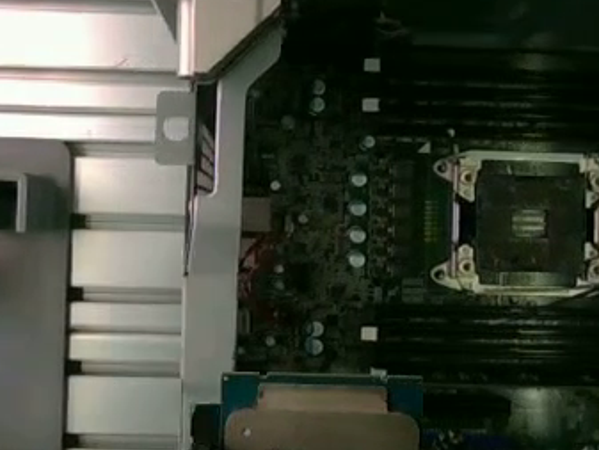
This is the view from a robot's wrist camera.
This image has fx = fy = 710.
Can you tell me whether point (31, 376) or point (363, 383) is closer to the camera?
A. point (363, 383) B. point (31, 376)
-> A.
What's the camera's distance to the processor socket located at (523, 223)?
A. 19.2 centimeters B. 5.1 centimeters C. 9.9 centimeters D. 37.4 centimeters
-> D.
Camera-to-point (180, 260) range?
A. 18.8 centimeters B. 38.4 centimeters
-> B.
